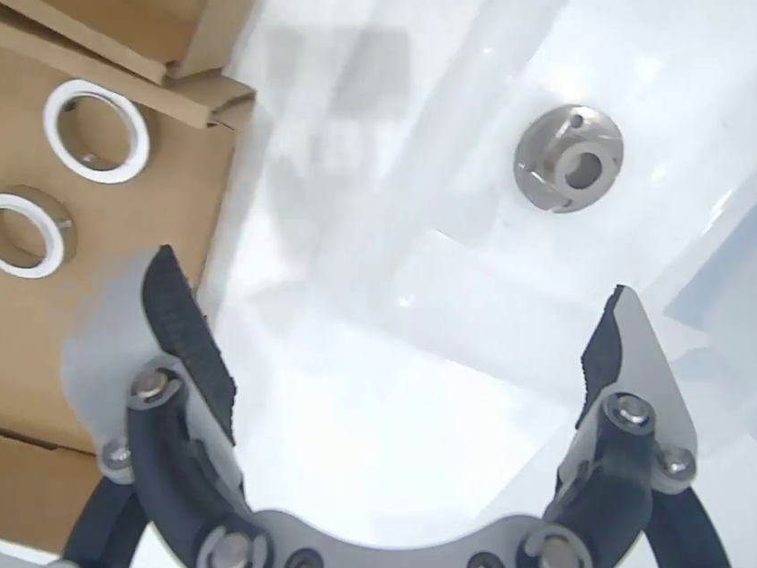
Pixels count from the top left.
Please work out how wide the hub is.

In reality, the hub is 5.8 cm wide.

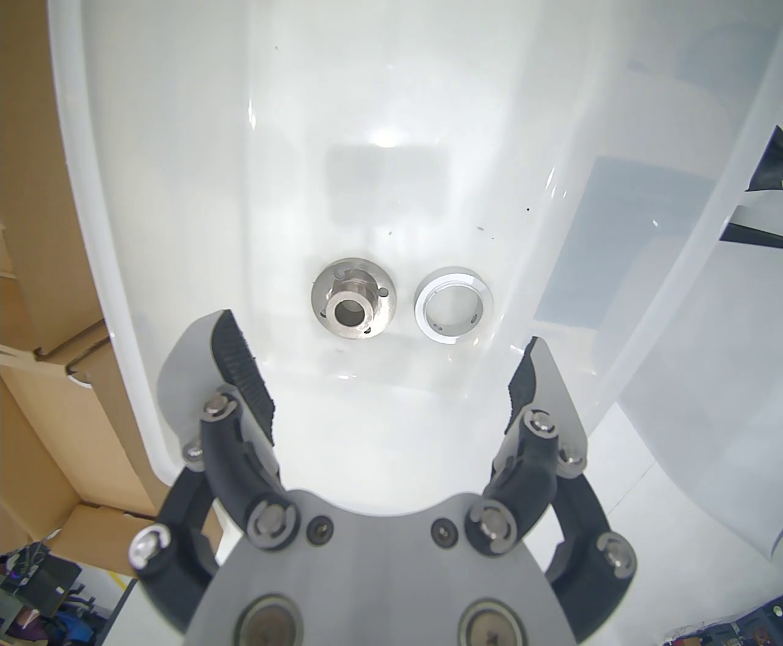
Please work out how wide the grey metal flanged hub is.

In reality, the grey metal flanged hub is 5.5 cm wide.

